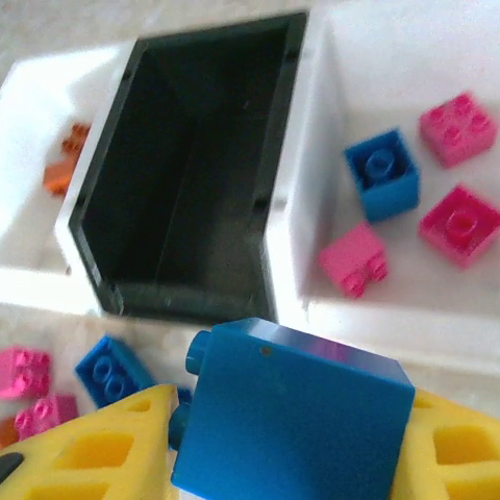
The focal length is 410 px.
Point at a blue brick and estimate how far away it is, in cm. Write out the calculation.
Position in the image: (111, 372)
Opposite edges: (86, 389), (135, 356)
Size in the image = √((135 − 86)² + (389 − 356)²) = 59 px
True size ≈ 3.6 cm
Distance from the camera = focal length × true size ÷ size in the image = 410 × 3.6 ÷ 59 = 25.0 cm
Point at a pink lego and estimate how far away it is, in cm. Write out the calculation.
Position in the image: (352, 260)
Opposite edges: (331, 280), (382, 243)
Size in the image = √((382 − 331)² + (280 − 243)²) = 63 px
True size ≈ 3.3 cm
Distance from the camera = focal length × true size ÷ size in the image = 410 × 3.3 ÷ 63 = 21.5 cm
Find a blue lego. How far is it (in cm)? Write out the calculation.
Position in the image: (297, 416)
Opposite edges: (194, 399), (399, 448)
Size in the image = √((399 − 194)² + (448 − 399)²) = 211 px
True size ≈ 3.7 cm
Distance from the camera = focal length × true size ÷ size in the image = 410 × 3.7 ÷ 211 = 7.2 cm
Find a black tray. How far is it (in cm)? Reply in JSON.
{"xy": [167, 223], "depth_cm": 29.9}
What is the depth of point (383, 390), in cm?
7.0
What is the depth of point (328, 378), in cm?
7.2
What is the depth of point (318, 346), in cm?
8.3
